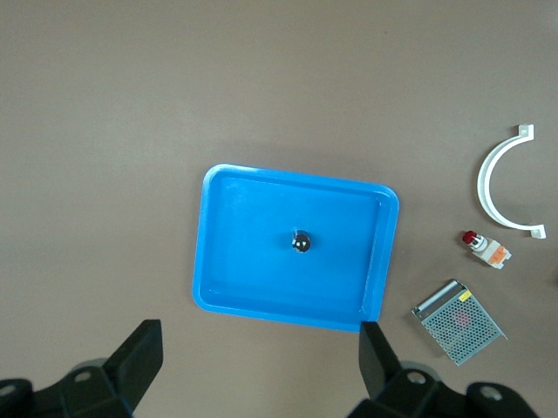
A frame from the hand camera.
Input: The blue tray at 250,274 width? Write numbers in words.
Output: thirty-three centimetres
